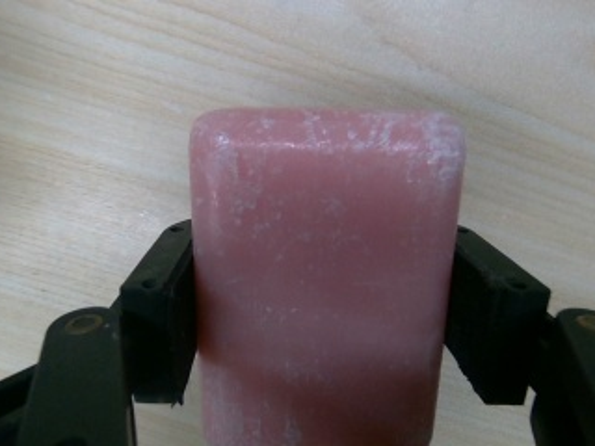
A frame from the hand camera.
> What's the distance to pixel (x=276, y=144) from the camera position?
70 millimetres
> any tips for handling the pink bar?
Grip it evenly on both sides with moderate force, since the smooth surface could slip.
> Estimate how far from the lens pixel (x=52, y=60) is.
113 millimetres
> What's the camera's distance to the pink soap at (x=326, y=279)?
76 millimetres
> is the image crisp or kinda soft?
It's a bit soft and grainy, but the main object is still easy to make out.
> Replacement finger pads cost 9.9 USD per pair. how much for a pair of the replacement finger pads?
A pair costs 9.9 USD.
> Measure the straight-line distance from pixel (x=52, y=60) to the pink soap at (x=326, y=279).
103 millimetres
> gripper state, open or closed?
Closed on the pink bar
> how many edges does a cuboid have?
12 edges
